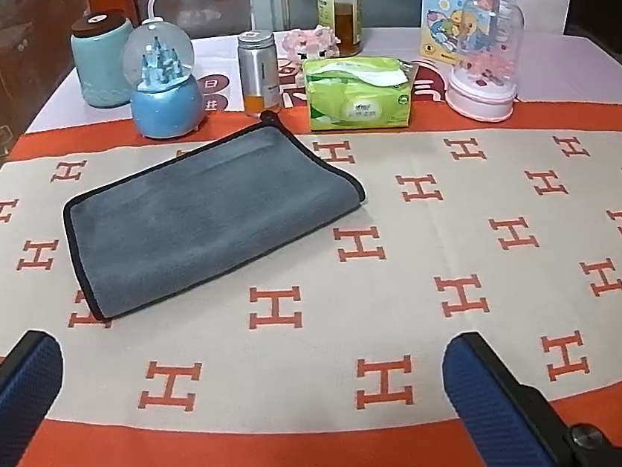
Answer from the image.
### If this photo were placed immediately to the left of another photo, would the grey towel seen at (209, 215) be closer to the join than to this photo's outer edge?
no

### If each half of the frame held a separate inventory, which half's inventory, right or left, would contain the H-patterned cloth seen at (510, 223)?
right

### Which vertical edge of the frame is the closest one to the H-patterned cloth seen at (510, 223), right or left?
right

